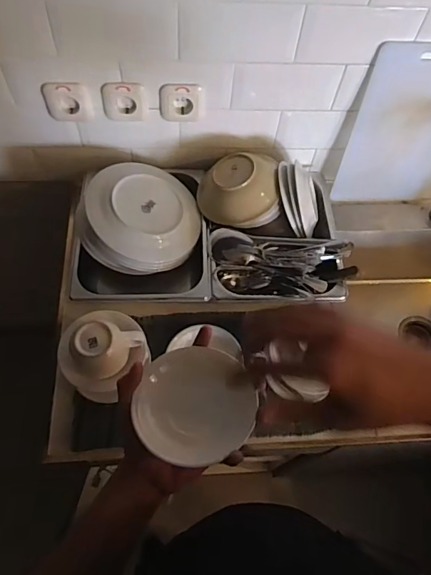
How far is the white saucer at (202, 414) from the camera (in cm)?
48.6
